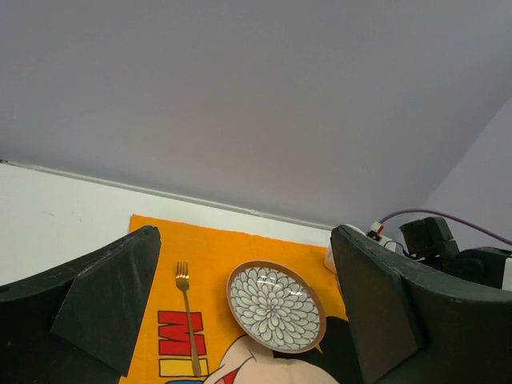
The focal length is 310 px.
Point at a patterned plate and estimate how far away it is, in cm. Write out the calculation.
Location: (274, 304)
Endpoints: (236, 268), (314, 346)
Span in the image = √((314 − 236)² + (346 − 268)²) = 110 px
Real span ≈ 20.4 cm
Distance from the camera = focal length × real span / span in the image = 310 × 20.4 / 110 = 57.5 cm
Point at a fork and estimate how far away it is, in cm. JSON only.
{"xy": [182, 268], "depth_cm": 60.4}
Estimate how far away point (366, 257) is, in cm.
10.6
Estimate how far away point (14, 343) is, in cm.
6.2
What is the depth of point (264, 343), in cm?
52.4
